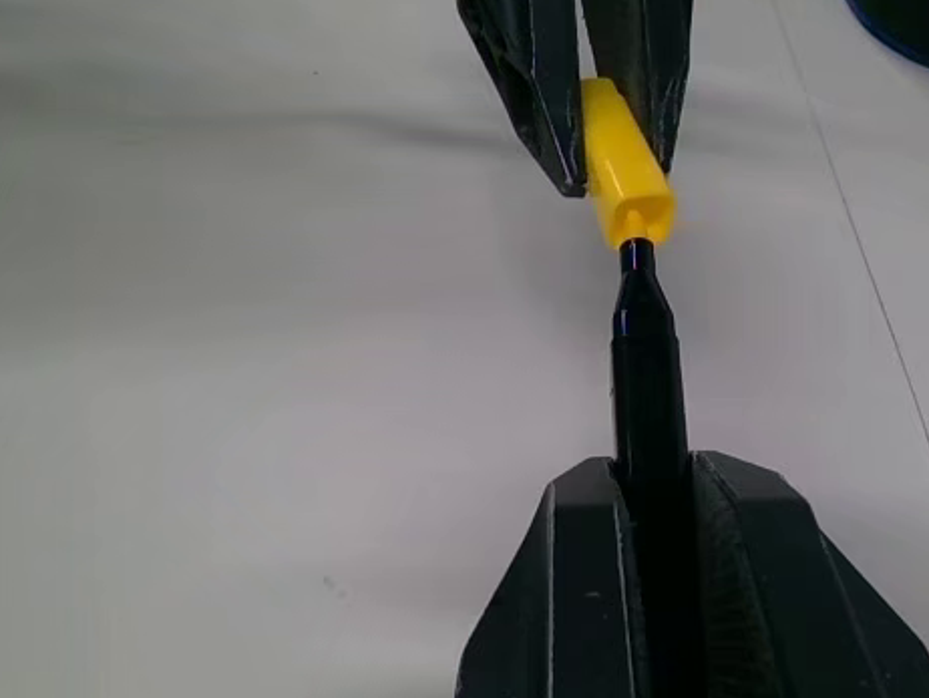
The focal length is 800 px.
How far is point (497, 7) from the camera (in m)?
0.129
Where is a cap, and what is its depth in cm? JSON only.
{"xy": [626, 165], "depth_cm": 12.3}
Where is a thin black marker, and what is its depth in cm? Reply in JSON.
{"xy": [646, 375], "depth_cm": 9.9}
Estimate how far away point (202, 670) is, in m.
0.168
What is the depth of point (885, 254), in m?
0.323
